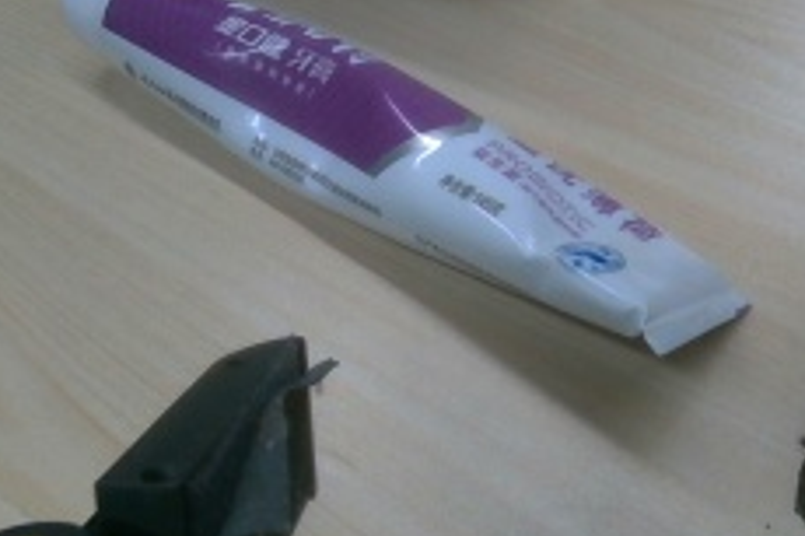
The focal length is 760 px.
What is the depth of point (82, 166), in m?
0.205
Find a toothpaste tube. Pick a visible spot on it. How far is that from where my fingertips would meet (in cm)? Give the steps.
Where the fingertips would meet: at (552, 376), depth ≈ 11.2 cm
Toothpaste tube: at (348, 131), depth ≈ 16.6 cm
Forward = object depth − fingertip depth = 16.6 − 11.2 = 5.4 cm
Right of the fingertips ≈ -4.0 cm
Down from the fingertips ≈ -5.0 cm
Distance = √(forward² + right² + down²) = √(5.4² + (-4.0)² + (-5.0)²) = 8.4 cm
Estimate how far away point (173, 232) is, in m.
0.188
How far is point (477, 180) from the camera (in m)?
0.149
